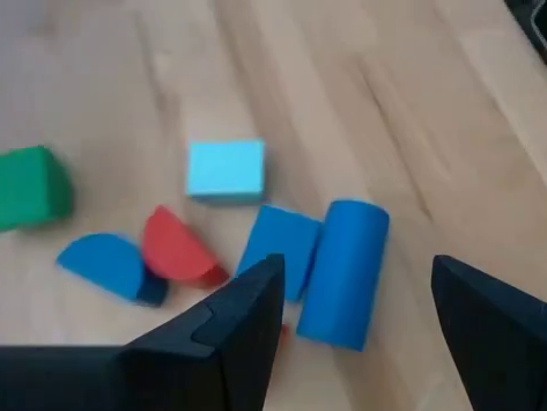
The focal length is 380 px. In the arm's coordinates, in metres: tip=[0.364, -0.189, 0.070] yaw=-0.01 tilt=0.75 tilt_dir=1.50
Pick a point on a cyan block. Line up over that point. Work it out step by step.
Cyan block: at (224, 173)
Spot straight below the gripper: (344, 302)
Gap right in the image ≈ -0.056 m
Gap up in the image ≈ 0.062 m
Image right, in the arm's axes = (cos(yaw), sin(yaw)) = (cos(-0.01), sin(-0.01)) = (1.000, -0.010)
Image up, in the arm's axes = (-sin(yaw), cos(yaw)) = (0.010, 1.000)
Move = gap right × image right + gap up × image up = -0.056 × (1.000, -0.010) + 0.062 × (0.010, 1.000) = (-0.055, 0.063) m
Goal = tip + move = (0.364, -0.189) + (-0.055, 0.063) = (0.309, -0.126) m
Length of the move = √((-0.055)² + 0.063²) = 0.084 m
Already lined up (within 0.02 m)? 0.084 ≥ 0.02, so no
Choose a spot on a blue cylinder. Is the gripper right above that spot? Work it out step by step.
Blue cylinder: at (342, 281)
Spot straight below the gripper: (344, 302)
Gap right in the image ≈ 0.000 m
Gap up in the image ≈ 0.008 m
Image right, in the arm's axes = (cos(yaw), sin(yaw)) = (cos(-0.01), sin(-0.01)) = (1.000, -0.010)
Image up, in the arm's axes = (-sin(yaw), cos(yaw)) = (0.010, 1.000)
Move = gap right × image right + gap up × image up = 0.000 × (1.000, -0.010) + 0.008 × (0.010, 1.000) = (0.000, 0.008) m
Goal = tip + move = (0.364, -0.189) + (0.000, 0.008) = (0.364, -0.181) m
Length of the move = √(0.000² + 0.008²) = 0.008 m
Lined up (within 0.02 m)? 0.008 < 0.02, so yes
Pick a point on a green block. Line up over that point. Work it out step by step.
Green block: at (27, 195)
Spot straight below the gripper: (344, 302)
Gap right in the image ≈ -0.143 m
Gap up in the image ≈ 0.049 m
Image right, in the arm's axes = (cos(yaw), sin(yaw)) = (cos(-0.01), sin(-0.01)) = (1.000, -0.010)
Image up, in the arm's axes = (-sin(yaw), cos(yaw)) = (0.010, 1.000)
Move = gap right × image right + gap up × image up = -0.143 × (1.000, -0.010) + 0.049 × (0.010, 1.000) = (-0.143, 0.050) m
Goal = tip + move = (0.364, -0.189) + (-0.143, 0.050) = (0.221, -0.139) m
Length of the move = √((-0.143)² + 0.050²) = 0.151 m
Already lined up (within 0.02 m)? 0.151 ≥ 0.02, so no
